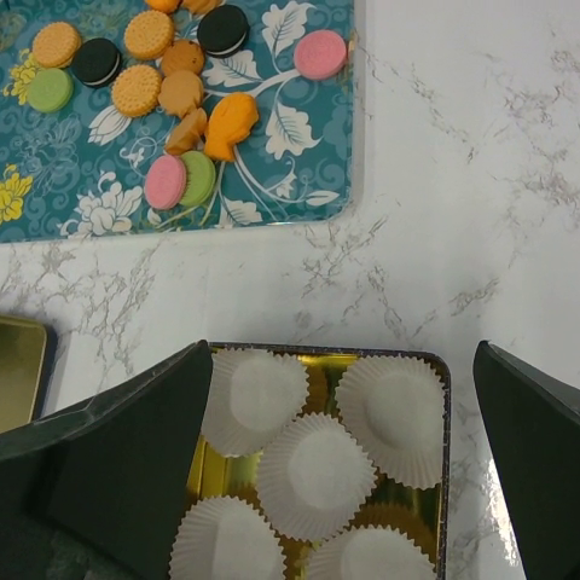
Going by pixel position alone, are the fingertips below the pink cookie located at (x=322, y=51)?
Yes.
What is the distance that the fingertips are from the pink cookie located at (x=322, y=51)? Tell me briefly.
Roughly 320 mm.
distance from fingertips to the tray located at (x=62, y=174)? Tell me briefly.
391 mm from the fingertips.
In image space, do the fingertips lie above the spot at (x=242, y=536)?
Yes.
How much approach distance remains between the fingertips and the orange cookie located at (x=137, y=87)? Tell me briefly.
Estimated 320 mm.
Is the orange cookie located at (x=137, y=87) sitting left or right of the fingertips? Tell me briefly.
It's left for the orange cookie located at (x=137, y=87).
